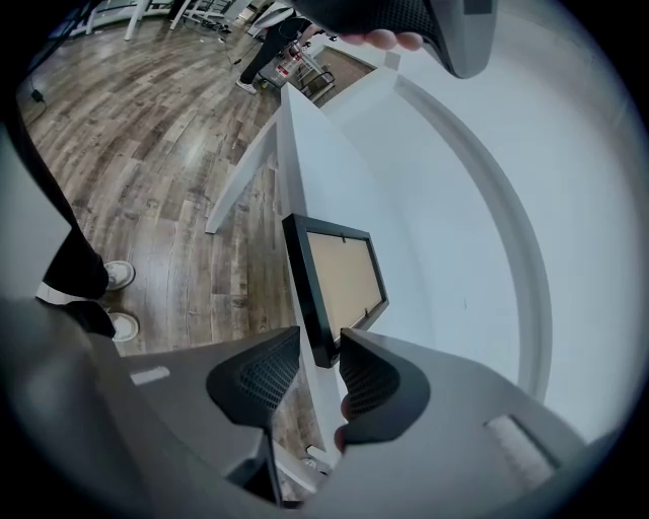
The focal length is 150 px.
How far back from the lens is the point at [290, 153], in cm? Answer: Approximately 18.1 cm.
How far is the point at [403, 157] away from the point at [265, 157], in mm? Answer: Approximately 1155 mm.
